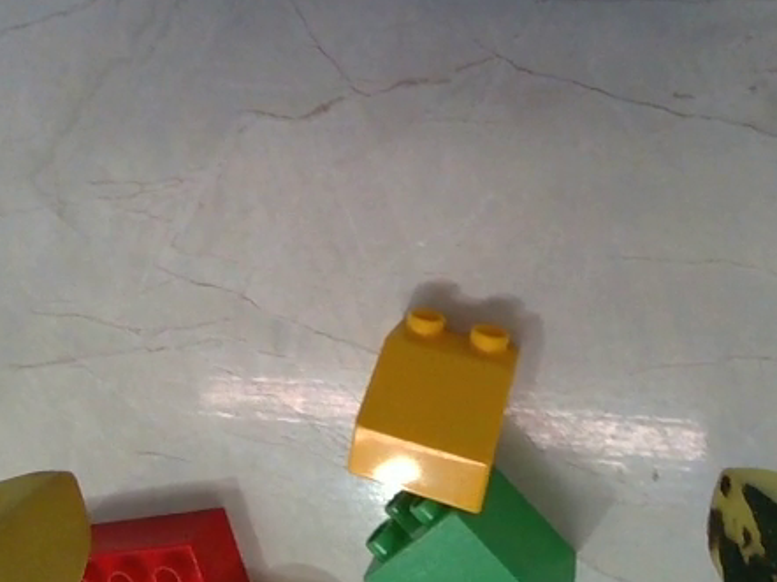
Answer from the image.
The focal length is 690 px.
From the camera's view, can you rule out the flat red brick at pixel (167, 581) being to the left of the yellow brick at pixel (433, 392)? no
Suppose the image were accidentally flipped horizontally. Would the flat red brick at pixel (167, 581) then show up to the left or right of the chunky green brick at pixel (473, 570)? right
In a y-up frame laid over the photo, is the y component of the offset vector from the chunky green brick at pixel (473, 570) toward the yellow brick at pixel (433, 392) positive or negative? positive
